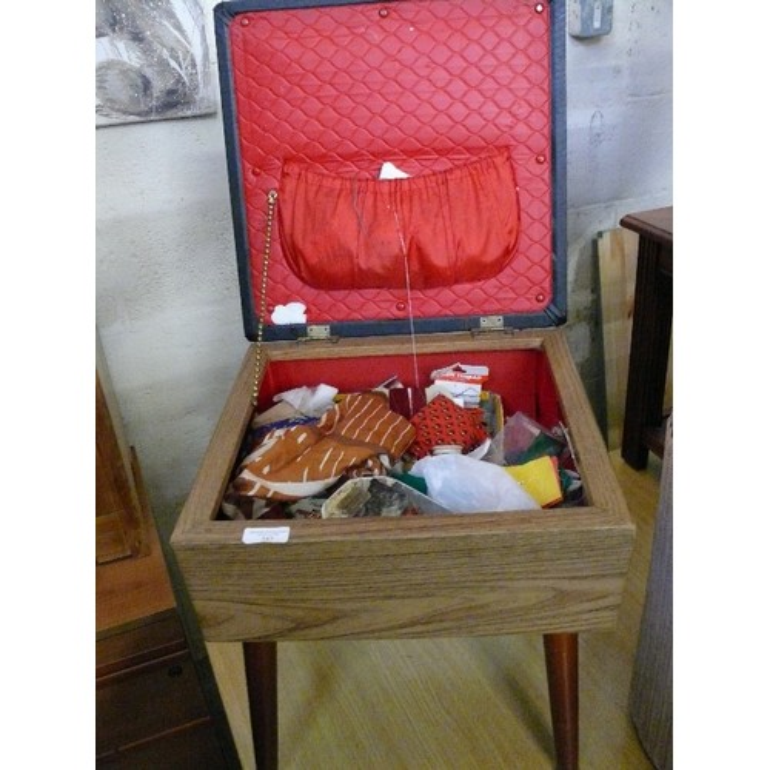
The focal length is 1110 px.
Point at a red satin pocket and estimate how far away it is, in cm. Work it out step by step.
Position in the image: (399, 227)
Edges: (282, 233), (516, 217)
Size in pixels = sqrt((516 - 282)**2 + (233 - 217)**2) = 235 px
Physical size ~ 25.9 cm
Depth = focal length * physical size / size in pixels = 1110 * 25.9 / 235 = 122.3 cm
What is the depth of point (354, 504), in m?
1.07
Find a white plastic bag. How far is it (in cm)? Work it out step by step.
Position in the image: (472, 485)
Edges: (411, 468), (539, 507)
Size in pixels = sqrt((539 - 411)**2 + (507 - 468)**2) = 134 px
Physical size ~ 13.0 cm
Depth = focal length * physical size / size in pixels = 1110 * 13.0 / 134 = 107.7 cm
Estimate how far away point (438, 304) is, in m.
1.28
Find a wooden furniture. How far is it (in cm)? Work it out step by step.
Position in the image: (649, 336)
Edges: (639, 468), (655, 210)
Size in pixels = sqrt((655 - 639)**2 + (468 - 210)**2) = 258 px
Physical size ~ 37.3 cm
Depth = focal length * physical size / size in pixels = 1110 * 37.3 / 258 = 160.5 cm
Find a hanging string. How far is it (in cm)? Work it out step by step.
Position in the image: (408, 297)
Edges: (395, 207), (418, 387)
Size in pixels = sqrt((418 - 395)**2 + (387 - 207)**2) = 181 px
Physical size ~ 20.8 cm
Depth = focal length * physical size / size in pixels = 1110 * 20.8 / 181 = 127.6 cm
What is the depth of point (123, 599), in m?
1.18
